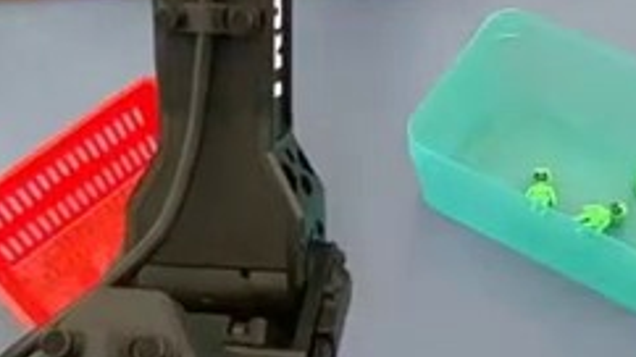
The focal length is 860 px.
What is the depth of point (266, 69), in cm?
24.9
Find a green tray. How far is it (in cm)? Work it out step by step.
Location: (600, 200)
Opposite edges: (529, 259), (632, 52)
Size in the image = sqrt((632 - 529)^2 + (259 - 52)^2) = 231 px
Real size ≈ 14.7 cm
Distance = focal length * real size / size in the image = 860 * 14.7 / 231 = 54.7 cm
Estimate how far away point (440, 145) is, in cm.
53.9
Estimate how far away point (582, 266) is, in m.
0.49
